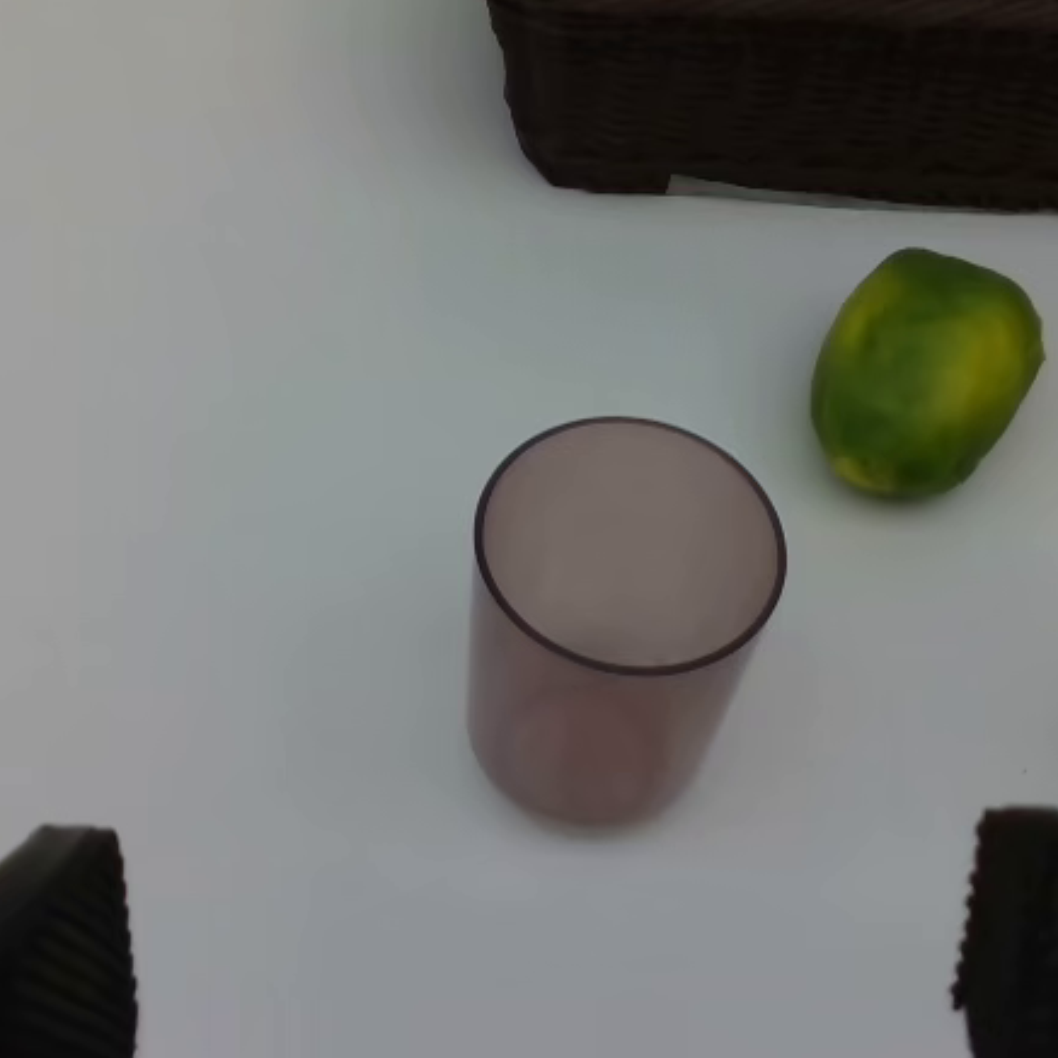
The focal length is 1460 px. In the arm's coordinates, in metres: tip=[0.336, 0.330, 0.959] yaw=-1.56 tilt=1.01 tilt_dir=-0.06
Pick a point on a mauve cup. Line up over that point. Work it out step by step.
Mauve cup: at (623, 618)
Spot straight below the gripper: below the picture
Offset right in the picture ≈ 0.053 m
Offset up in the picture ≈ 0.147 m
Picture right, in the arm's axes = (cos(yaw), sin(yaw)) = (cos(-1.56), sin(-1.56)) = (0.011, -1.000)
Picture up, in the arm's axes = (-sin(yaw), cos(yaw)) = (1.000, 0.011)
Move = offset right * picture right + offset up * picture up = 0.053 * (0.011, -1.000) + 0.147 * (1.000, 0.011) = (0.148, -0.051) m
Goal = tip + move = (0.336, 0.330) + (0.148, -0.051) = (0.484, 0.279) m
Distance to move = sqrt(0.148^2 + (-0.051)^2) = 0.157 m
Lined up before the move (within 0.02 m)? 0.157 >= 0.02, so no
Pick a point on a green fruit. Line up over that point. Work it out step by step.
Green fruit: at (926, 374)
Spot straight below the gripper: below the picture
Offset right in the picture ≈ 0.143 m
Offset up in the picture ≈ 0.226 m
Picture right, in the arm's axes = (cos(yaw), sin(yaw)) = (cos(-1.56), sin(-1.56)) = (0.011, -1.000)
Picture up, in the arm's axes = (-sin(yaw), cos(yaw)) = (1.000, 0.011)
Move = offset right * picture right + offset up * picture up = 0.143 * (0.011, -1.000) + 0.226 * (1.000, 0.011) = (0.228, -0.141) m
Goal = tip + move = (0.336, 0.330) + (0.228, -0.141) = (0.564, 0.189) m
Distance to move = sqrt(0.228^2 + (-0.141)^2) = 0.268 m
Lined up before the move (within 0.02 m)? 0.268 >= 0.02, so no
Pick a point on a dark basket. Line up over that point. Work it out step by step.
Dark basket: at (860, 85)
Spot straight below the gripper: below the picture
Offset right in the picture ≈ 0.139 m
Offset up in the picture ≈ 0.344 m
Picture right, in the arm's axes = (cos(yaw), sin(yaw)) = (cos(-1.56), sin(-1.56)) = (0.011, -1.000)
Picture up, in the arm's axes = (-sin(yaw), cos(yaw)) = (1.000, 0.011)
Move = offset right * picture right + offset up * picture up = 0.139 * (0.011, -1.000) + 0.344 * (1.000, 0.011) = (0.346, -0.135) m
Goal = tip + move = (0.336, 0.330) + (0.346, -0.135) = (0.682, 0.195) m
Distance to move = sqrt(0.346^2 + (-0.135)^2) = 0.371 m
Lined up before the move (within 0.02 m)? 0.371 >= 0.02, so no
